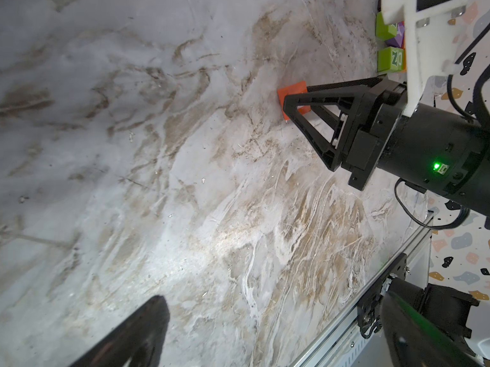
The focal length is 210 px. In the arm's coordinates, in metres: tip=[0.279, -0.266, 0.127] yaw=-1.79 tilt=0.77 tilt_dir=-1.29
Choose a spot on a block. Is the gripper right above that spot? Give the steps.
Block: at (391, 56)
Spot straight below the gripper: (187, 234)
Gap right in the picture: about 0.293 m
Gap up in the picture: about 0.195 m
Picture right, in the arm's axes = (cos(yaw), sin(yaw)) = (cos(-1.79), sin(-1.79)) = (-0.217, -0.976)
Picture up, in the arm's axes = (-sin(yaw), cos(yaw)) = (0.976, -0.217)
Move = gap right * picture right + gap up * picture up = 0.293 * (-0.217, -0.976) + 0.195 * (0.976, -0.217) = (0.127, -0.328) m
Goal = tip + move = (0.279, -0.266) + (0.127, -0.328) = (0.406, -0.594) m
Length of the move = sqrt(0.127^2 + (-0.328)^2) = 0.352 m
Lined up (within 0.02 m)? 0.352 >= 0.02, so no
